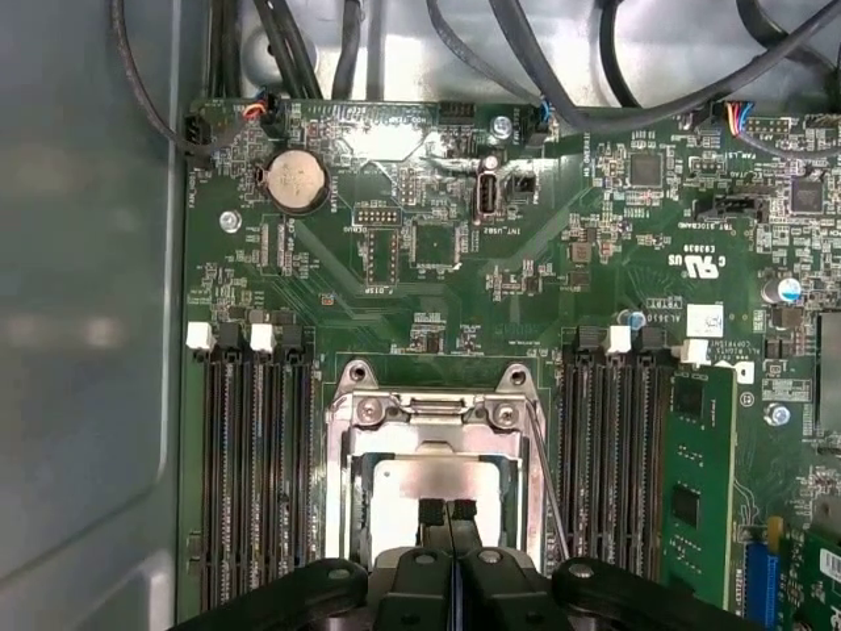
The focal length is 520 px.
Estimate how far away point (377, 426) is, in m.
0.176
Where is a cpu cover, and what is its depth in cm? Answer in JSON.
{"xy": [434, 417], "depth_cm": 17.7}
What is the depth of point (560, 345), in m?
0.183
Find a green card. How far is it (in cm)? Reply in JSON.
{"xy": [690, 488], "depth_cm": 16.3}
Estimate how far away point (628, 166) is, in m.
0.183
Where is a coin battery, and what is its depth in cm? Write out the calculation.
Location: (295, 178)
Edges: (282, 153), (311, 211)
Span in the image = sqrt((311 - 282)**2 + (211 - 153)**2) = 65 px
True span ~ 2.2 cm
Depth = focal length * true span / span in the image = 520 * 2.2 / 65 = 17.6 cm
